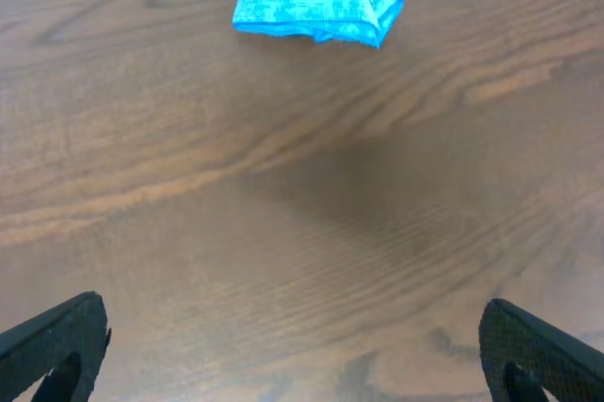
Give the along-axis distance from the fingertip plane to the cloth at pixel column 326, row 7. Use inches. Round it. Format: JSON
Answer: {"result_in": 14}
Shift the hand to face the cloth: how much over and up or down? Use inches. Round it. Format: JSON Use signs: + is right and up.
Answer: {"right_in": 1, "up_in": 3}
